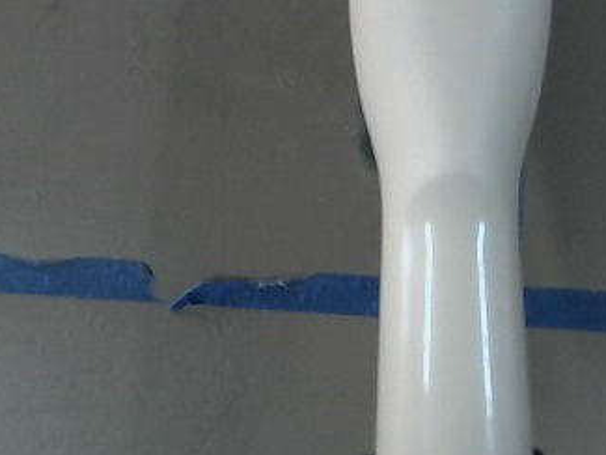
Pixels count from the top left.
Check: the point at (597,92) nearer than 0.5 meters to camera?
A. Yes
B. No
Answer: A
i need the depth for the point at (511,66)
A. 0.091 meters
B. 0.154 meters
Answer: B
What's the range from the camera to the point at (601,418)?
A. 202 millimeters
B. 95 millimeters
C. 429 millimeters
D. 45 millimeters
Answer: A
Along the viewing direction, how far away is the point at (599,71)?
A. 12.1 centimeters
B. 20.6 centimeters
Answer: B
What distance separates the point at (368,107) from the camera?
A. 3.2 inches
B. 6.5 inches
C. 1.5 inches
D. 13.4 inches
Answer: B
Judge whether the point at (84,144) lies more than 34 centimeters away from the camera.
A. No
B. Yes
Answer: A
